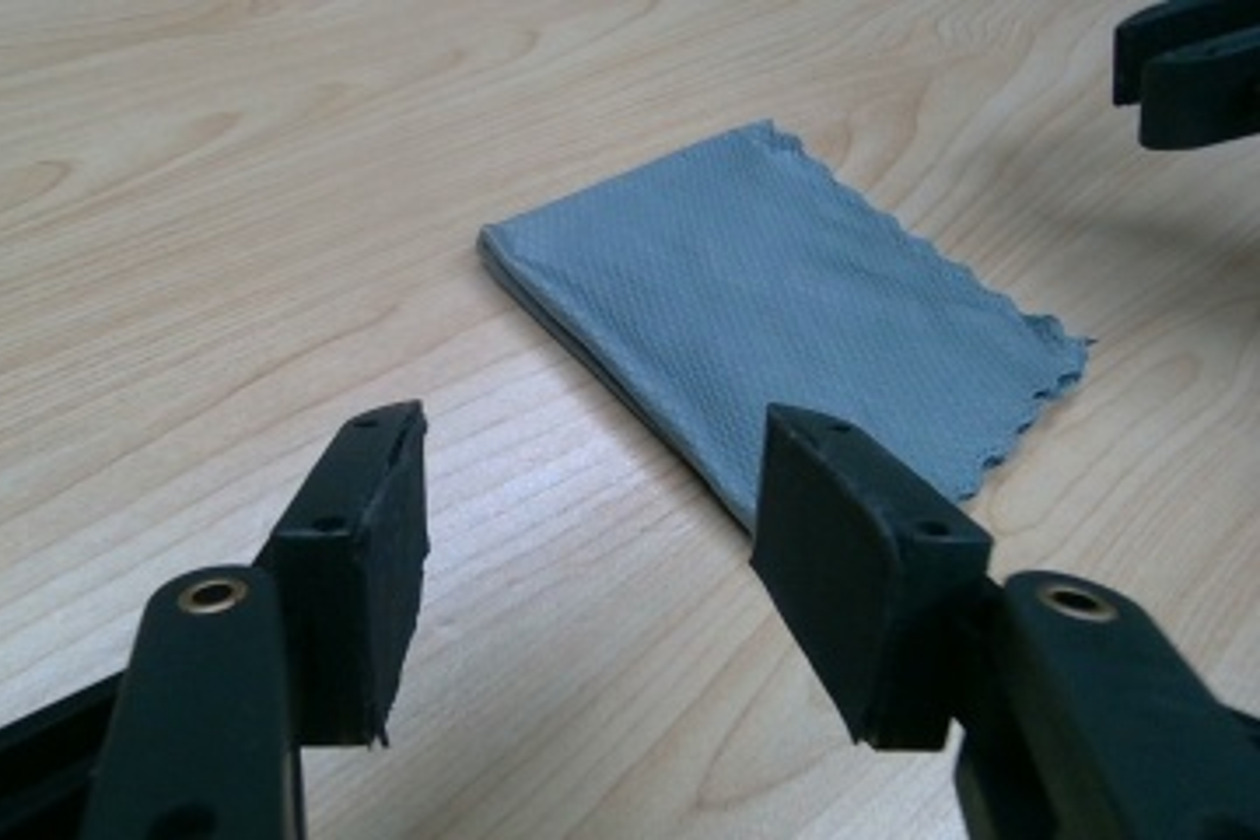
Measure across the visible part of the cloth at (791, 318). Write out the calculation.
True size: about 12.4 cm
Edges: (634, 171), (974, 489)
Apparent size = sqrt((974 - 634)^2 + (489 - 171)^2) = 466 px
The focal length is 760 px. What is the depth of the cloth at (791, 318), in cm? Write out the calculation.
Distance from the camera = focal length * true size / apparent size = 760 * 12.4 / 466 = 20.2 cm
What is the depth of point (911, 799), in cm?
13.6
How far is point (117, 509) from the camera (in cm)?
15.2
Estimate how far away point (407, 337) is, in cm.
18.7
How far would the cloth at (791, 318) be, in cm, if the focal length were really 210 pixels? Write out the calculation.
Distance from the camera = focal length * true size / apparent size = 210 * 12.4 / 466 = 5.6 cm
